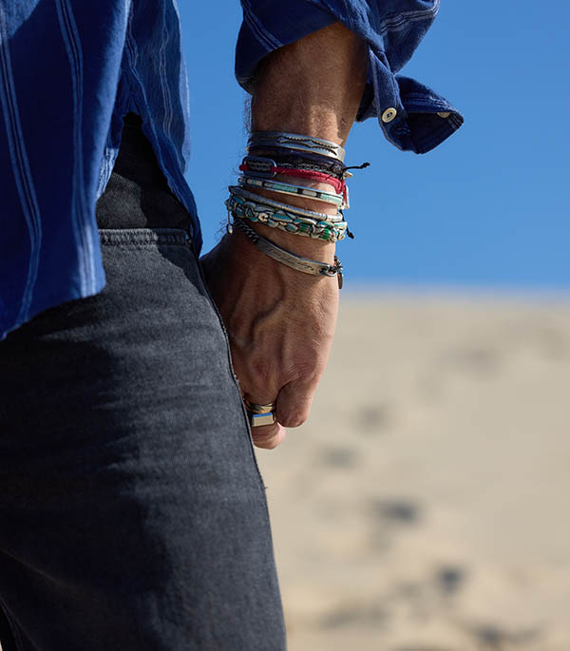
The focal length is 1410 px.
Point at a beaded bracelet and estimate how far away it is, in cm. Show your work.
Position in the image: (285, 220)
Opposite edges: (225, 204), (344, 236)
Apparent size = sqrt((344 - 225)^2 + (236 - 204)^2) = 123 px
Physical size: about 7.5 cm
Depth = focal length * physical size / apparent size = 1410 * 7.5 / 123 = 86.0 cm
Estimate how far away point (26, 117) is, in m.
0.776
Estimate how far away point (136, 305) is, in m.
0.768
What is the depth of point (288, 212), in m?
0.858
